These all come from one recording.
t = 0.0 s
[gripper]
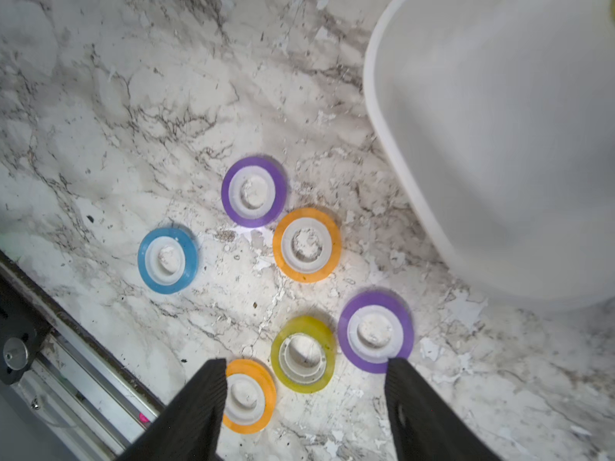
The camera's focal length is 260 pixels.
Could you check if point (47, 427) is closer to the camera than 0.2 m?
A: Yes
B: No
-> B
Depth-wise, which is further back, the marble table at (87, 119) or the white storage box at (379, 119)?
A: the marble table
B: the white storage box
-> A
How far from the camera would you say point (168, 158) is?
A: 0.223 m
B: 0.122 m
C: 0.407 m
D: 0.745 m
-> A
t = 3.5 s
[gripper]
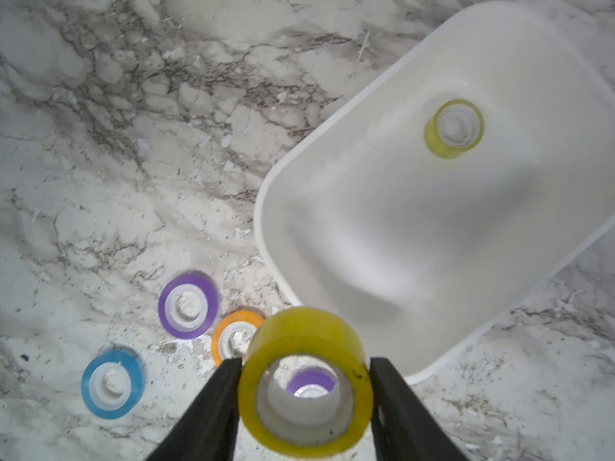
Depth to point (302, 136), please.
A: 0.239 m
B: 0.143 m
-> A
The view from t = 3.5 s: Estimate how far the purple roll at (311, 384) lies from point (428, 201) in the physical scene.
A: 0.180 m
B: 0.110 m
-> A
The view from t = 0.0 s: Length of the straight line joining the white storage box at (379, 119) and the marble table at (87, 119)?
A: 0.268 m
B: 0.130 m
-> A
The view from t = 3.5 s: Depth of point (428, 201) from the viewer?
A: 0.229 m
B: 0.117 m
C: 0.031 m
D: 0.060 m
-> A
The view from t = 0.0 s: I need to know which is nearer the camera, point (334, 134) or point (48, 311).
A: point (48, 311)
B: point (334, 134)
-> B
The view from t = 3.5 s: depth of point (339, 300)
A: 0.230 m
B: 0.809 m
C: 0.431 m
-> A
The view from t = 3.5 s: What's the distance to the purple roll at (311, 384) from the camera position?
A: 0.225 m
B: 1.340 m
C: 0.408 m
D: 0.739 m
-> A
